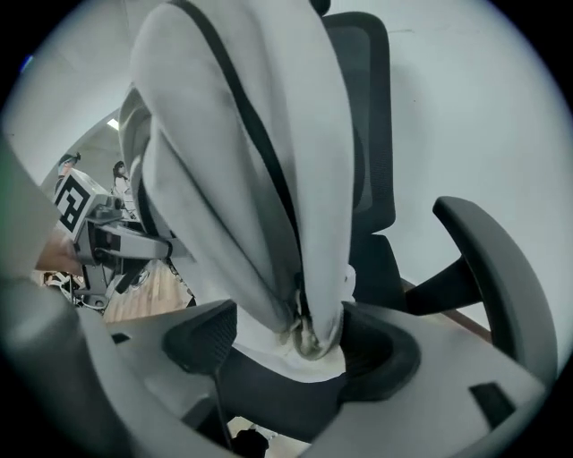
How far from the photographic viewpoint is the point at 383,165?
0.706ft

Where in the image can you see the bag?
(241, 161)

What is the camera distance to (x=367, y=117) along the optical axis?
0.609ft
